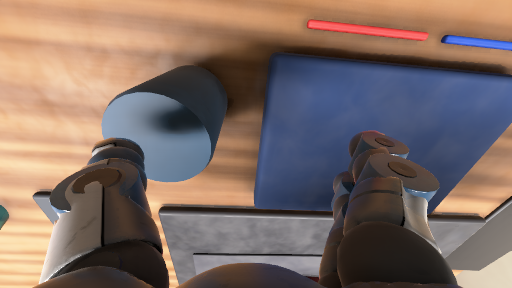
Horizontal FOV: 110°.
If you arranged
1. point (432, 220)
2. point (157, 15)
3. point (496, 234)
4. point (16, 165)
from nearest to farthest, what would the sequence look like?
point (157, 15), point (16, 165), point (432, 220), point (496, 234)

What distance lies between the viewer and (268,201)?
27.0cm

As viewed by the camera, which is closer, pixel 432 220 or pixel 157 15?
pixel 157 15

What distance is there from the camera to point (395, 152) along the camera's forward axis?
0.273 ft

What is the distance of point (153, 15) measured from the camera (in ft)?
0.58

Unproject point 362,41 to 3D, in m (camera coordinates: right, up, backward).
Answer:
(0.116, 0.111, -0.196)

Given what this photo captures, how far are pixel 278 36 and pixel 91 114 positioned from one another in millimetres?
246

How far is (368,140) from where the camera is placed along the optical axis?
91 mm

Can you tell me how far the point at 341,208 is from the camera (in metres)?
0.09

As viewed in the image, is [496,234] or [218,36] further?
[496,234]

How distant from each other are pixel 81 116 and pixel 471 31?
0.46m

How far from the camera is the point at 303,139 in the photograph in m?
0.22

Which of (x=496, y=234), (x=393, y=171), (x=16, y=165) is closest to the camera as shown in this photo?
(x=393, y=171)

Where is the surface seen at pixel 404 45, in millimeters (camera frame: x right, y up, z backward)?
(164, 109, -199)

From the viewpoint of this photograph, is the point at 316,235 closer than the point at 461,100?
No

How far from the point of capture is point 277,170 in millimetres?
240

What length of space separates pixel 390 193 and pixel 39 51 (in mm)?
322

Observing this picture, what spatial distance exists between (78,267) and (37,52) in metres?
0.27

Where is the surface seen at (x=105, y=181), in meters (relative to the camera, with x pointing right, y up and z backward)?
(-0.056, -0.014, -0.068)

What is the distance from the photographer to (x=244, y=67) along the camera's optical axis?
0.20 meters

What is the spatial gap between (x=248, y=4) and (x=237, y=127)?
13.4cm

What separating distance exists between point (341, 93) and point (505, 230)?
1.745 ft

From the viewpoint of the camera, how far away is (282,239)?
0.35 meters
